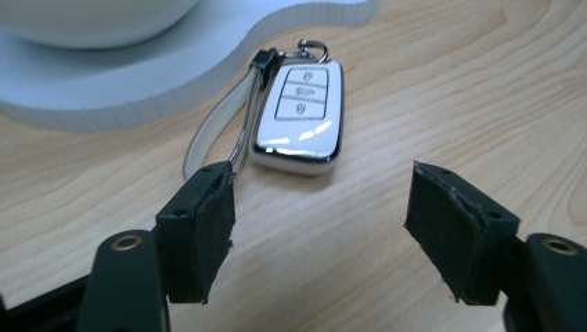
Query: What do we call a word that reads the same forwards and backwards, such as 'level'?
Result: A word that reads the same in both directions is called a palindrome.
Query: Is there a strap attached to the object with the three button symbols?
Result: Yes, it has a strap
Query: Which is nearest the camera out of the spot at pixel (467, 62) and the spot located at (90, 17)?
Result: That would be the spot located at (90, 17).
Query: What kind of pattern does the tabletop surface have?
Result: Wood grain
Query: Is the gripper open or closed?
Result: Open
